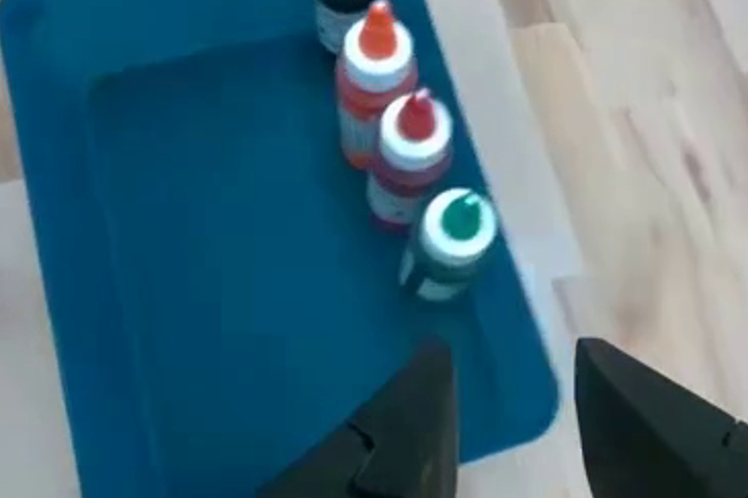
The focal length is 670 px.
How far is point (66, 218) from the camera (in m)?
0.29
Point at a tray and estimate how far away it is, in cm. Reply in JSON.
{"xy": [238, 324], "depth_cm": 33.2}
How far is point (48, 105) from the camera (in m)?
0.31
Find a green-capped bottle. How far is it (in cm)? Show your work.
Pixel: (453, 236)
Endpoints: (417, 229), (479, 260)
Size in the image = sqrt((479 - 417)**2 + (260 - 229)**2) = 69 px
True size ~ 2.7 cm
Depth = focal length * true size / size in the image = 670 * 2.7 / 69 = 26.2 cm
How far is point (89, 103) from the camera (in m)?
0.35
